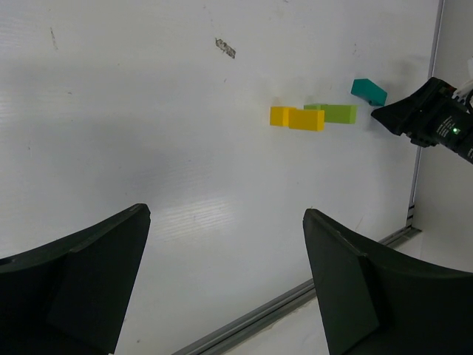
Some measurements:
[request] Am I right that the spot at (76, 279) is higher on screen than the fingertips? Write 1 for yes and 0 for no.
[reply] 0.
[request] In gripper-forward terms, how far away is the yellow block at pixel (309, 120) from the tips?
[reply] Around 20.5 cm.
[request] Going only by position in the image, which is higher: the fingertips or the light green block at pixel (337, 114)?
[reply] The light green block at pixel (337, 114).
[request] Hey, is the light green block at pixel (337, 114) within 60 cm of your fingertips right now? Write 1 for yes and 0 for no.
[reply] 1
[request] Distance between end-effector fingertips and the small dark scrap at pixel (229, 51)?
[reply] Around 25.6 cm.
